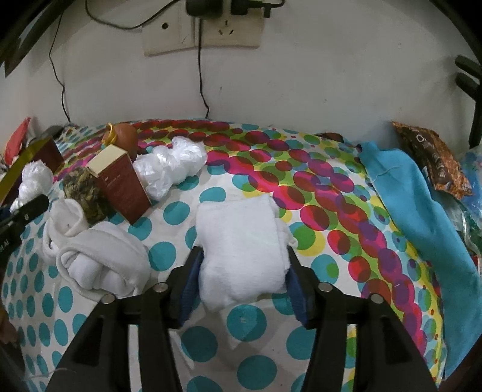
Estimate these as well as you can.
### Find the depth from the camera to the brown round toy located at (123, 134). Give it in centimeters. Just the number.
14

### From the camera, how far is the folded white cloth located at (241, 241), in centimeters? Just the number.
10

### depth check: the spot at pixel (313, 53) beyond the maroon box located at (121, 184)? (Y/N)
Y.

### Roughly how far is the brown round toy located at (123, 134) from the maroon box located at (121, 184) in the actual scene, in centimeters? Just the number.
6

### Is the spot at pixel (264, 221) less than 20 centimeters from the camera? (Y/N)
Y.

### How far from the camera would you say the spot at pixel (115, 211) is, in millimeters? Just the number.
150

